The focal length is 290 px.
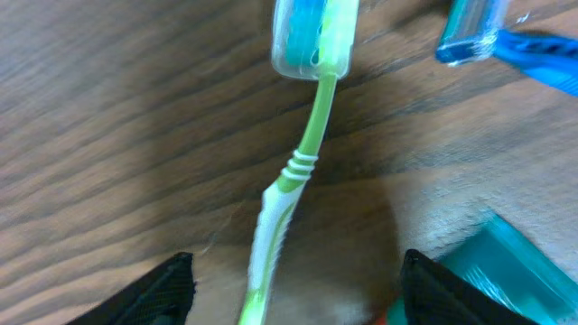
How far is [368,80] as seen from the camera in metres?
0.098

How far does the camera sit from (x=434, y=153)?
9.7 cm

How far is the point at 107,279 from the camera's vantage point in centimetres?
12.8

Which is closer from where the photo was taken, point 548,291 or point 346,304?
point 548,291

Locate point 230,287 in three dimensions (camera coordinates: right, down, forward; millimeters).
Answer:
(-24, 50, 117)

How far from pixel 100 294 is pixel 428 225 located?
141mm

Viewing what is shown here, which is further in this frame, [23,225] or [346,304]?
[23,225]

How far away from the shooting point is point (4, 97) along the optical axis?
0.127 m

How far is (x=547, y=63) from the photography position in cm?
8.1

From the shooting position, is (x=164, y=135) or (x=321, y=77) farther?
(x=164, y=135)

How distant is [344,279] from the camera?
107mm

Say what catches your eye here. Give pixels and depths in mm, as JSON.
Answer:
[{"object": "blue razor", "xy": [533, 54], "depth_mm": 82}, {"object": "teal pack", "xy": [506, 270], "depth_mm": 88}]

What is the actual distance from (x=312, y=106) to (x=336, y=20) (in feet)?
0.093

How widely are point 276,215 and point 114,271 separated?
0.081 m

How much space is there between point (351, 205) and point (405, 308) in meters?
0.035

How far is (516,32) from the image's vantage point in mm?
88

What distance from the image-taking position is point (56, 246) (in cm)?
13.1

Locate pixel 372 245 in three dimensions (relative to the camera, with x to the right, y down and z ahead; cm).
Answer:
(2.9, 2.9, 10.4)
